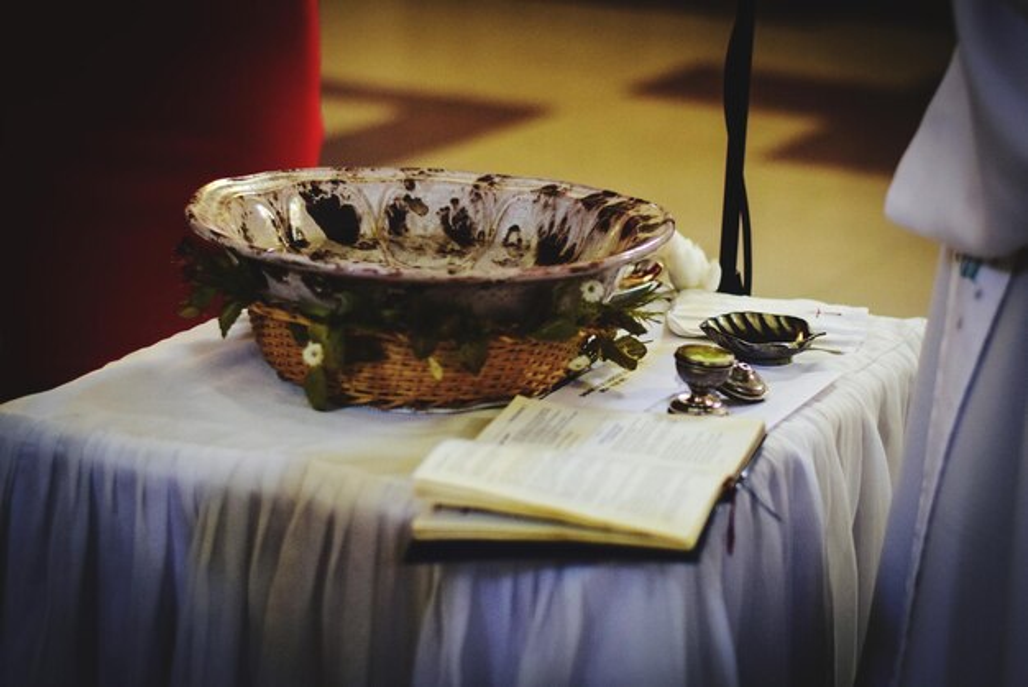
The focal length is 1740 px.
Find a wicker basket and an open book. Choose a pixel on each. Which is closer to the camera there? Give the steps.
Wicker basket: pixel (414, 373), depth ~ 144.3 cm
Open book: pixel (583, 475), depth ~ 130.9 cm
Comparison: 130.9 < 144.3
Closer: open book
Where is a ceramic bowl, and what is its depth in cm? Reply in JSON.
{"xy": [426, 234], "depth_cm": 170.0}
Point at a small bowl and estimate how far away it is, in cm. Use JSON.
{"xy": [761, 336], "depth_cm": 162.1}
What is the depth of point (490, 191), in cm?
169.5
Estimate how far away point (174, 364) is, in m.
1.557
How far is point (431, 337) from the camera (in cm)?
141.0
